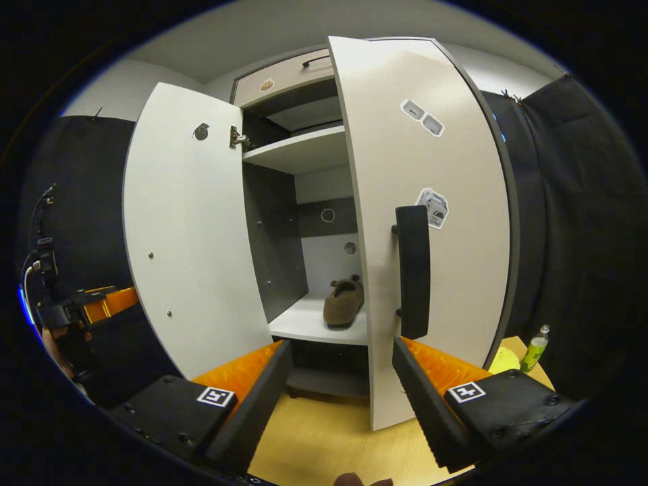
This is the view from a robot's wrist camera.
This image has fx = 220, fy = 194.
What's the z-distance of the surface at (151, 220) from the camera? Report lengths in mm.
240
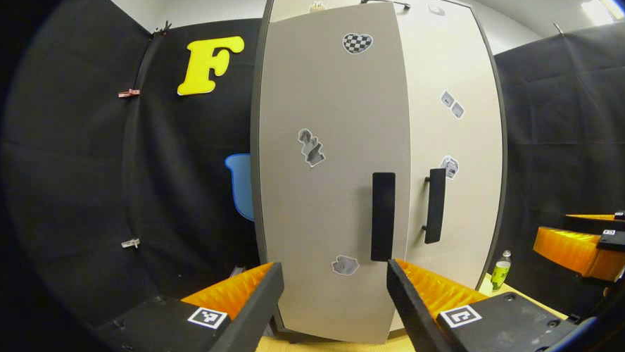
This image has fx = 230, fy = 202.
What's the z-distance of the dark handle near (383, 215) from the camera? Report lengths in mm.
260
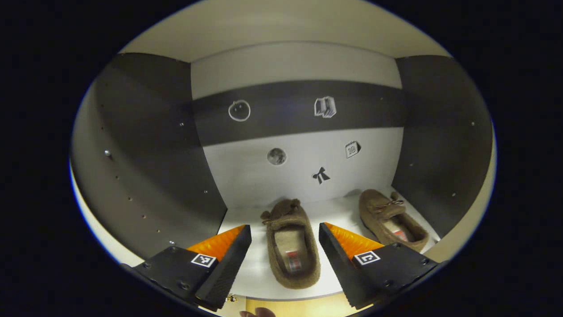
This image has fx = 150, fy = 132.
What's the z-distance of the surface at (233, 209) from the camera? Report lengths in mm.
356
